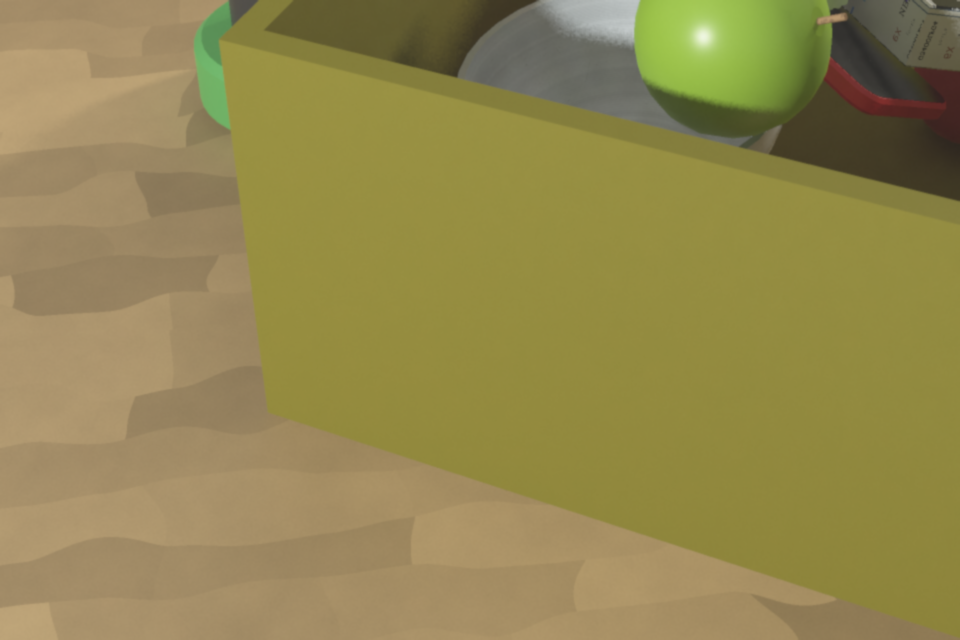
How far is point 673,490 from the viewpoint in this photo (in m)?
0.592

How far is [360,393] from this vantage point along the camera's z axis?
630mm

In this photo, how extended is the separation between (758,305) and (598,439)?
3.70 inches

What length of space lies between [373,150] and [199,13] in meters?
0.363

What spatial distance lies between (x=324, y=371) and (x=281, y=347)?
0.019 m

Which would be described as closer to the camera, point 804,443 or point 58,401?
point 804,443

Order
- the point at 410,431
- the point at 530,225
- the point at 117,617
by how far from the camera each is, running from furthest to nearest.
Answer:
1. the point at 410,431
2. the point at 117,617
3. the point at 530,225

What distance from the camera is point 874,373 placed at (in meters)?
0.520

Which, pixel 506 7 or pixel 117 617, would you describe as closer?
pixel 117 617

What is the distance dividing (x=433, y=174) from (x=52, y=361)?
0.219 metres

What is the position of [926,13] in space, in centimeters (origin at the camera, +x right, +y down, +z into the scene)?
(17.1, -11.7, 65.1)

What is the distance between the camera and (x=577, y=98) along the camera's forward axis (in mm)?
699

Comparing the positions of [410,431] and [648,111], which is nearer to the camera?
[410,431]

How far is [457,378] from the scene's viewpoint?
0.602 meters

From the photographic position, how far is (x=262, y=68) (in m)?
0.548

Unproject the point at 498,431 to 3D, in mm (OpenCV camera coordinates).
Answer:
(7, 40, 611)

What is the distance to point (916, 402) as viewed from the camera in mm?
520

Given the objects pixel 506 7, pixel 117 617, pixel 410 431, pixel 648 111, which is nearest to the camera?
pixel 117 617

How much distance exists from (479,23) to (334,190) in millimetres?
187

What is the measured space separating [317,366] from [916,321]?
0.755ft

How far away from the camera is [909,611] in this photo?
580mm

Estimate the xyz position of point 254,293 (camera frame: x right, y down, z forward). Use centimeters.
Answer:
(-8.2, -1.0, 62.0)

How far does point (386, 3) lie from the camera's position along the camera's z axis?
0.635 meters
